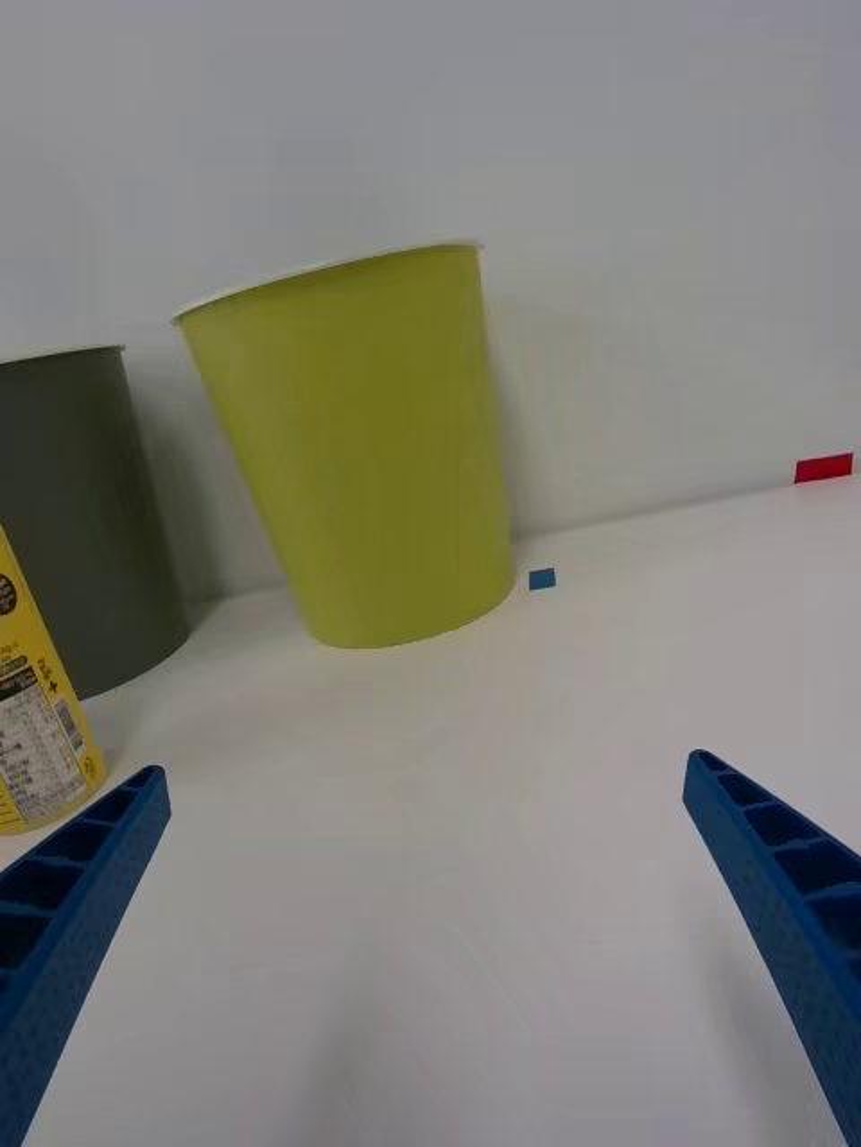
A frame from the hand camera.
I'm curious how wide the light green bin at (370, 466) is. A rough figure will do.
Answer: around 17 cm
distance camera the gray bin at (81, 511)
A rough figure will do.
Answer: around 47 cm
